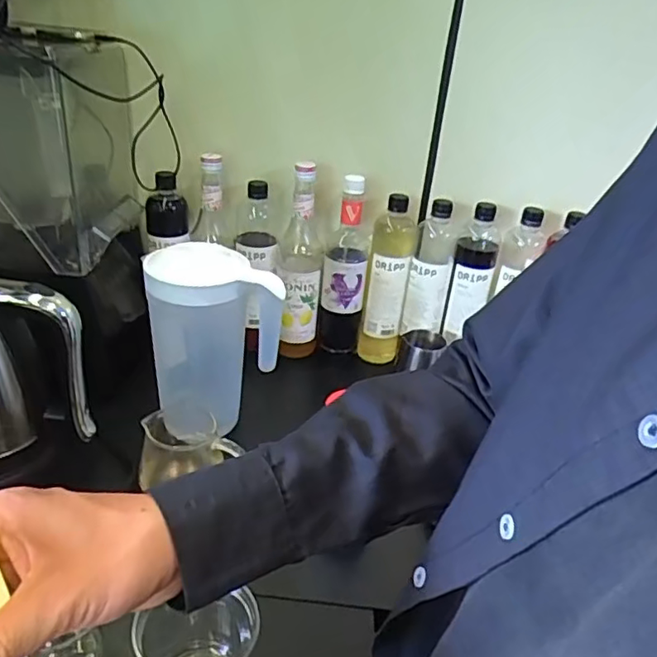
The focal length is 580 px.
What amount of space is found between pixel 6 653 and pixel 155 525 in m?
0.076

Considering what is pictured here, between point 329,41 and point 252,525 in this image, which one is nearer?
point 252,525

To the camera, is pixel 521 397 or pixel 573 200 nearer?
pixel 521 397

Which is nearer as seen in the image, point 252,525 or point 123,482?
point 252,525

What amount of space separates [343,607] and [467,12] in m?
0.754

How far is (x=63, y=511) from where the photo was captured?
0.914ft

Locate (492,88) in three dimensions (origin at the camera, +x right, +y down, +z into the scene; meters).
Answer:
(0.242, -0.353, 0.864)

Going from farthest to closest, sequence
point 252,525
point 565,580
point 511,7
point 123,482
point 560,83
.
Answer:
point 560,83 → point 511,7 → point 123,482 → point 252,525 → point 565,580

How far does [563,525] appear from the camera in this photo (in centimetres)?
24.2

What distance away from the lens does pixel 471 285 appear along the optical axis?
912 mm

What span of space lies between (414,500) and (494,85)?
704mm

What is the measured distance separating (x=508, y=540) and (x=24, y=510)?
23.2 cm

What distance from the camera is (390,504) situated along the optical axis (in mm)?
355

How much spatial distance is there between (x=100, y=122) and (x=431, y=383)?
0.601 m

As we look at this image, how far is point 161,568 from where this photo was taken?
11.00 inches

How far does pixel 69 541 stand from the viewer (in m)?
0.269

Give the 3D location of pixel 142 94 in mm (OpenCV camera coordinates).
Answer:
(-228, -286, 711)

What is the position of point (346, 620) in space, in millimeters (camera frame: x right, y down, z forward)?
(17, 282, 560)

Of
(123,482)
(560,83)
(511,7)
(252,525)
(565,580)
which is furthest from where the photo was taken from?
(560,83)

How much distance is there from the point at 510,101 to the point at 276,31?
0.362m

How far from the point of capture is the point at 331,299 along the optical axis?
917mm

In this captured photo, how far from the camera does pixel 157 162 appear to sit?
88.9 centimetres

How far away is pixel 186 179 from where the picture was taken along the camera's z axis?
2.779ft
